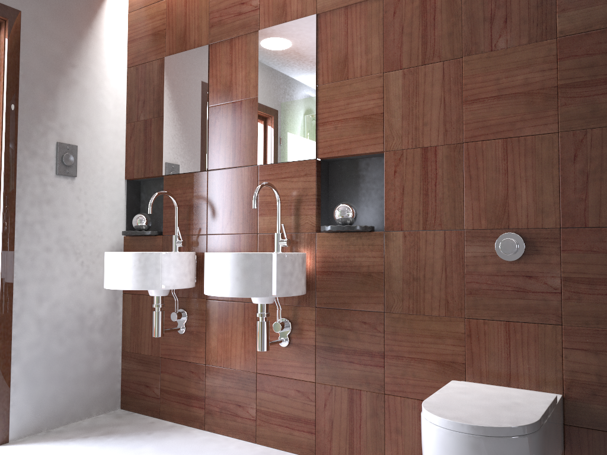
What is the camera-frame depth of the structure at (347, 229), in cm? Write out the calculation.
Edges: (320, 228), (374, 228)
Physical span parallel to the image plane ≈ 22.3 cm
Span in pixels = 374 − 320 = 54 px
Focal length ≈ 530 px
Distance = focal length × physical span / span in pixels = 530 × 22.3 / 54 = 218.9 cm
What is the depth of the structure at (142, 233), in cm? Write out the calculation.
Edges: (121, 233), (162, 233)
Physical span parallel to the image plane ≈ 22.1 cm
Span in pixels = 162 − 121 = 41 px
Distance = focal length × physical span / span in pixels = 530 × 22.1 / 41 = 285.7 cm
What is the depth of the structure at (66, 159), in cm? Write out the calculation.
Edges: (66, 143), (66, 176)
Physical span parallel to the image plane ≈ 16.4 cm
Span in pixels = 176 − 143 = 33 px
Distance = focal length × physical span / span in pixels = 530 × 16.4 / 33 = 263.4 cm
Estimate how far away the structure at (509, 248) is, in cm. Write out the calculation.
Edges: (494, 246), (525, 246)
Physical span parallel to the image plane ≈ 10.3 cm
Span in pixels = 525 − 494 = 31 px
Distance = focal length × physical span / span in pixels = 530 × 10.3 / 31 = 176.1 cm
